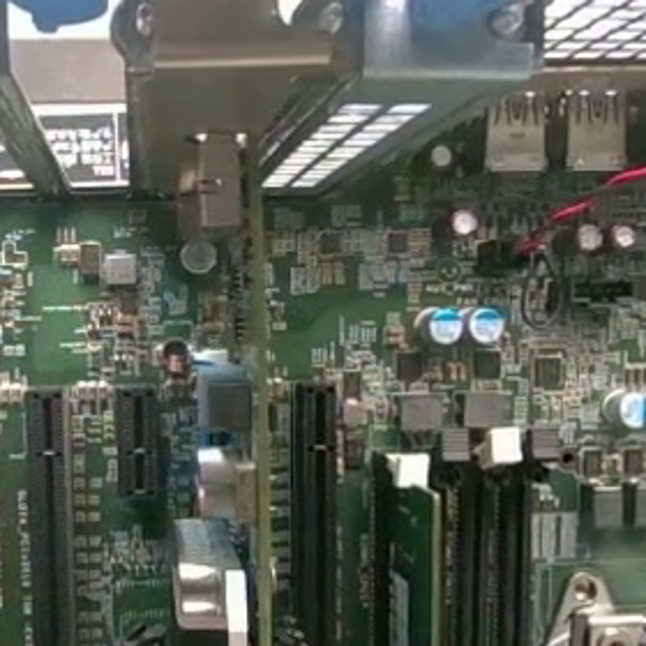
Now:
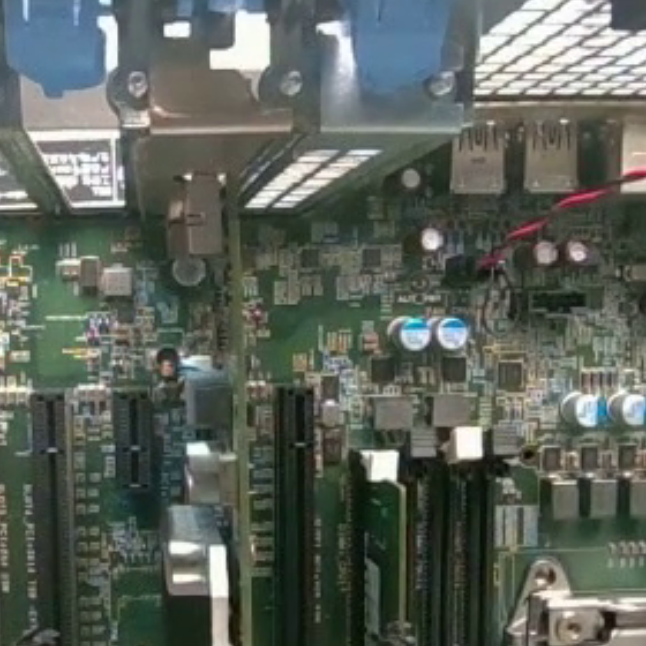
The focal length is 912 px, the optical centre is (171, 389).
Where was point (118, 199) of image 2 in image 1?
[121, 179]
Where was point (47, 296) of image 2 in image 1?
[44, 285]
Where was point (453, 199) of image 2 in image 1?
[487, 179]
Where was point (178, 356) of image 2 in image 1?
[188, 350]
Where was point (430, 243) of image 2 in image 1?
[462, 227]
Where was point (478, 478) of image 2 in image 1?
[515, 484]
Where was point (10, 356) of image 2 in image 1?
[3, 350]
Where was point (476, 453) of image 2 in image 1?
[514, 456]
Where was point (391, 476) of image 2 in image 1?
[420, 481]
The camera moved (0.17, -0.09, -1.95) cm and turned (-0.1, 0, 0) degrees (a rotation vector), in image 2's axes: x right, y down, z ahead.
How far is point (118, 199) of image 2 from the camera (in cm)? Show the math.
Same point in image 1: (121, 179)
Lens distortion: small
Without the rotation = (121, 179) rotated by (0.1, 0, 0) degrees = (121, 177)
Disparity in y = 177 − 199 = -22 px
Pixels from centre = 177 − 389 = -212 px
Depth = (focal length × move down − pixels from centre × move ahead) ÷ disparity = (912 × (-0.09) − (-212) × (-1.95)) ÷ (-22) = (-82.08 − 413.4) ÷ (-22) = -495.48 ÷ (-22) = 22.5 cm
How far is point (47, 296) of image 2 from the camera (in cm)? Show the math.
Same point in image 1: (44, 285)
Lens distortion: small
Without the rotation = (44, 285) rotated by (0.1, 0, 0) degrees = (44, 283)
Disparity in y = 283 − 296 = -13 px
Pixels from centre = 283 − 389 = -106 px
Depth = (focal length × move down − pixels from centre × move ahead) ÷ disparity = (912 × (-0.09) − (-106) × (-1.95)) ÷ (-13) = (-82.08 − 206.7) ÷ (-13) = -288.78 ÷ (-13) = 22.2 cm
